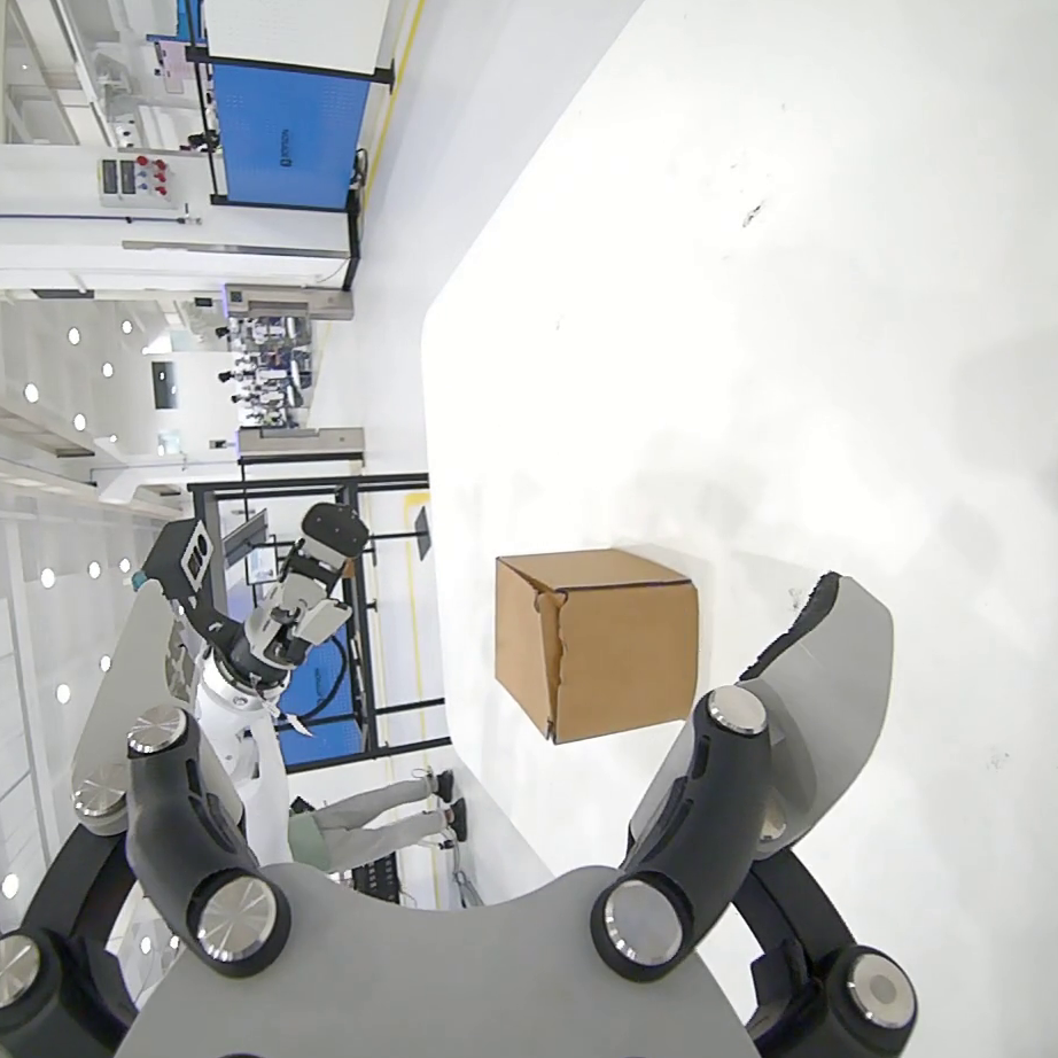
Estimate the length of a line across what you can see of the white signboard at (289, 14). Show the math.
Actual size ≈ 74.4 cm
Edge pixels: (204, 14), (386, 14)
Size in the image = 386 − 204 = 182 px
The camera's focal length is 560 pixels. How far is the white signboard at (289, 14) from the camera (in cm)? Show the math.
Distance from the camera = focal length × actual size ÷ size in the image = 560 × 74.4 ÷ 182 = 228.9 cm
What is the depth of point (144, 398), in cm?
494.4
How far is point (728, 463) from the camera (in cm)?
27.4
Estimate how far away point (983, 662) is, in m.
0.170
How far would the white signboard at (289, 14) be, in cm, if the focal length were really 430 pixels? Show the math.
Distance from the camera = focal length × actual size ÷ size in the image = 430 × 74.4 ÷ 182 = 175.8 cm
